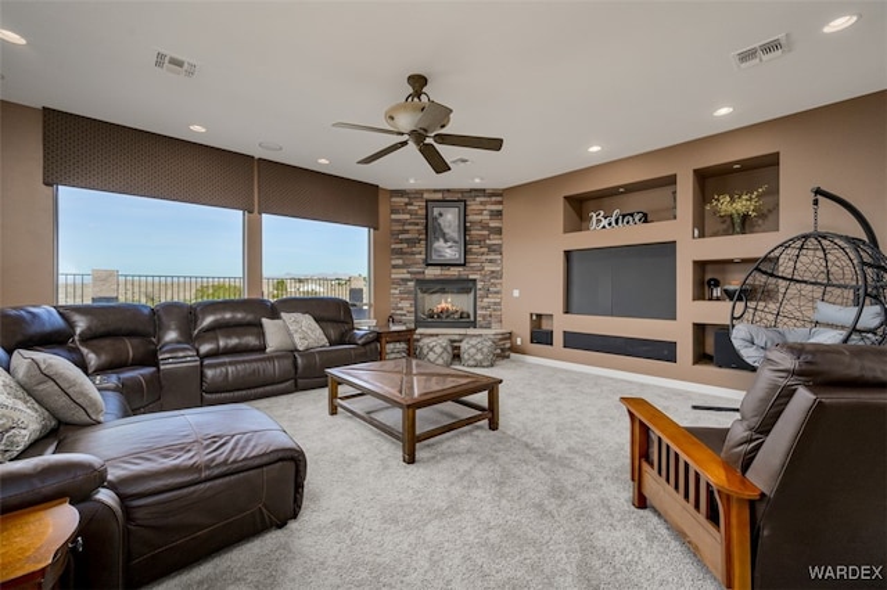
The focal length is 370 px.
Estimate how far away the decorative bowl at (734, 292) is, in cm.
380.1
